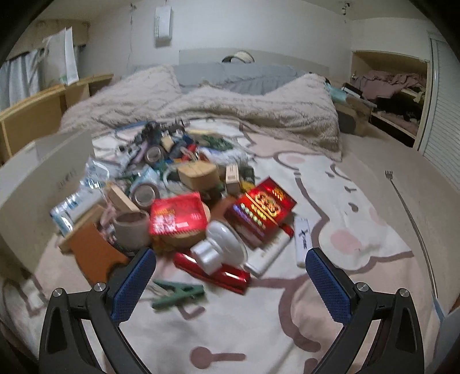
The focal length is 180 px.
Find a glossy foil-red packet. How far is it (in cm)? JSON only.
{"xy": [260, 205], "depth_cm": 20.9}
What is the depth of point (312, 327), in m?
0.114
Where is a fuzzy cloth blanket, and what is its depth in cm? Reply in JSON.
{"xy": [259, 109], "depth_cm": 48.7}
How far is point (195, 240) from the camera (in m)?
0.181
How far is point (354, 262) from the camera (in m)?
0.165
